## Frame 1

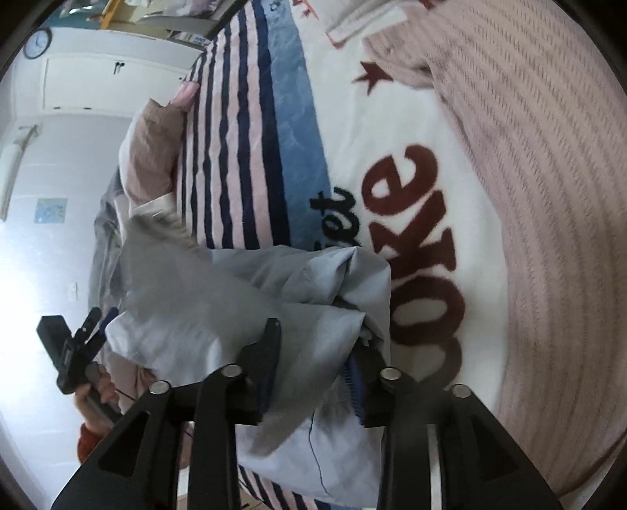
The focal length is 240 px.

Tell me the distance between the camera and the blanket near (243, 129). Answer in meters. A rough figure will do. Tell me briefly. Depth: 0.35 m.
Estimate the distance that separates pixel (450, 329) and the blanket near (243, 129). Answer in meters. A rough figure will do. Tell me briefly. It's about 0.40 m.
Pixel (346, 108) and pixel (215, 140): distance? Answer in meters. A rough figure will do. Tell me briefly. Roughly 0.32 m in a straight line.
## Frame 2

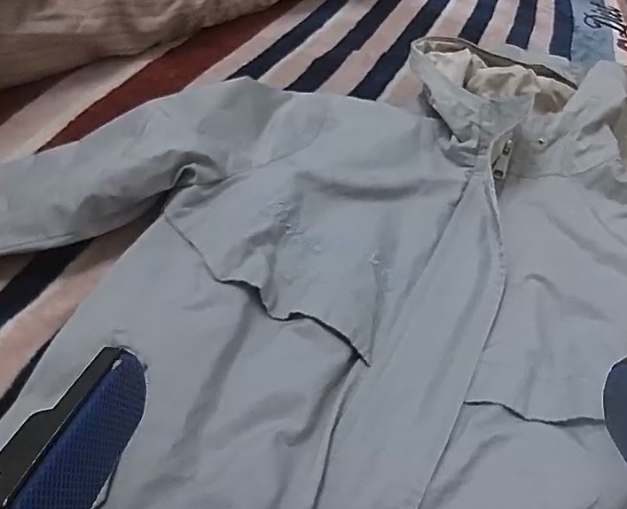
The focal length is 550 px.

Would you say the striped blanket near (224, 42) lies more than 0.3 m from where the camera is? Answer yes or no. Yes
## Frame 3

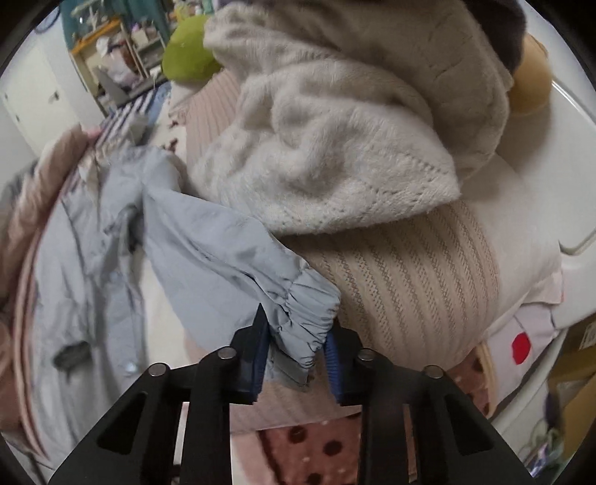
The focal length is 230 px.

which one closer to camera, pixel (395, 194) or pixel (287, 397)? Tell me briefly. Pretty sure it's pixel (395, 194).
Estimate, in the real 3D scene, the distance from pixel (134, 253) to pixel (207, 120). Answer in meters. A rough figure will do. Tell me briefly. Best guess: 0.26 m.
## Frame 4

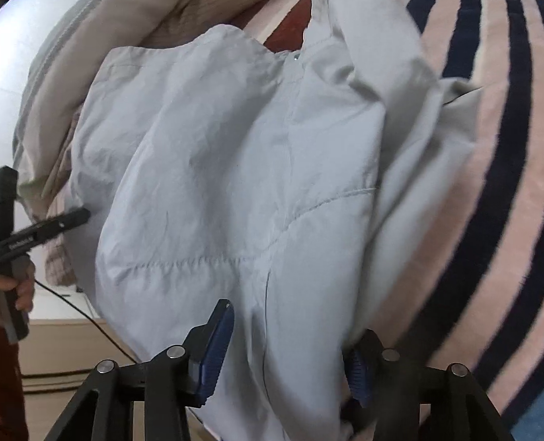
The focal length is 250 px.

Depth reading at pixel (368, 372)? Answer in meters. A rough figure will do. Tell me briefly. That's 0.06 m.
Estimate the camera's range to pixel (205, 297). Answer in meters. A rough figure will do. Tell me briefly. That's 0.12 m.
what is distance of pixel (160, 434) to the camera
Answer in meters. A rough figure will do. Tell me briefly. Looks like 0.04 m.
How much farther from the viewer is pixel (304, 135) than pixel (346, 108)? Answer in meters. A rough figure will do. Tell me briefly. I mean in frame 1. Around 0.04 m deeper.
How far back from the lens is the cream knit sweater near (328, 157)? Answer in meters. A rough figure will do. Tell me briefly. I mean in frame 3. Estimated at 0.10 m.
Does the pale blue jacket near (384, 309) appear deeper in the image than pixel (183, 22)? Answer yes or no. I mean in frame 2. No
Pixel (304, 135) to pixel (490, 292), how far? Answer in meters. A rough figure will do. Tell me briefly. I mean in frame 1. roughly 0.26 m
